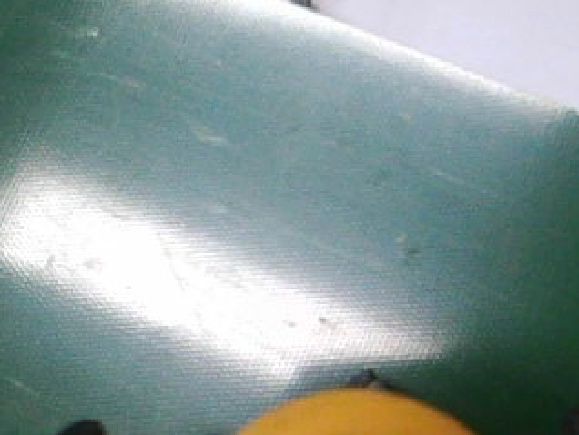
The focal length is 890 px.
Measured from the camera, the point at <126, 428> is 16.7 cm away.
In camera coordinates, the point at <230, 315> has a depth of 16.9 cm.
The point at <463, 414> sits 16.0 cm from the camera.
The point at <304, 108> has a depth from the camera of 17.6 cm.
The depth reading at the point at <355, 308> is 16.7 cm.
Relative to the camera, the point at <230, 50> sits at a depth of 18.0 cm.
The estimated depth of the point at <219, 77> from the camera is 17.9 cm.
